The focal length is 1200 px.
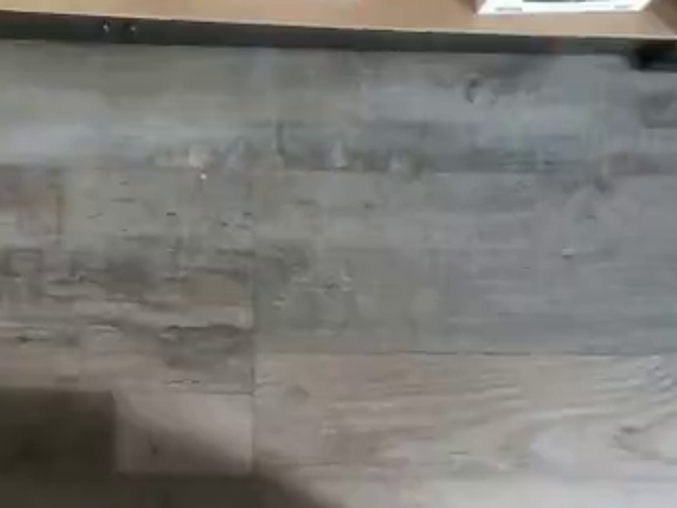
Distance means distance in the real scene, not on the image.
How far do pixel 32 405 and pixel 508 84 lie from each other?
1.475ft

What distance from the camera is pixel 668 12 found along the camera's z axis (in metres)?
0.912

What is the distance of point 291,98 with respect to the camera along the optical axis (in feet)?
3.136

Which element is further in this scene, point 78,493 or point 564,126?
point 564,126

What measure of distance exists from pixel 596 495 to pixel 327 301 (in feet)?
0.851

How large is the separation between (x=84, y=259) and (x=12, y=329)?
7.7cm

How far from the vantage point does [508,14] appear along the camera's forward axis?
901 millimetres

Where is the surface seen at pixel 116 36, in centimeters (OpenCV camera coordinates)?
(-17.0, -16.5, 92.9)

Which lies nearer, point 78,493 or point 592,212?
point 78,493

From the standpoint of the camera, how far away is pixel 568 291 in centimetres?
95.7

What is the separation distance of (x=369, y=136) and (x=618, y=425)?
0.983 feet

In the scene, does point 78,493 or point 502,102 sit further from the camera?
point 502,102

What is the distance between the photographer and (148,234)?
0.931m

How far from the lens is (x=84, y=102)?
94.0cm

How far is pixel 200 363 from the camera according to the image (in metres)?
0.922

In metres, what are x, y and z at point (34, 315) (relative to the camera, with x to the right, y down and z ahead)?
(-0.234, 0.047, 0.916)

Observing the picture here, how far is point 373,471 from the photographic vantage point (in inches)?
36.36

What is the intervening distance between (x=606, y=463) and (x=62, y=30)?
1.755 ft

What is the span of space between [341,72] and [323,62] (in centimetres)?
1.6

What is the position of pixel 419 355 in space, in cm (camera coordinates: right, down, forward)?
(6.3, 7.9, 93.9)

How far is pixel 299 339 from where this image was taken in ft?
3.055
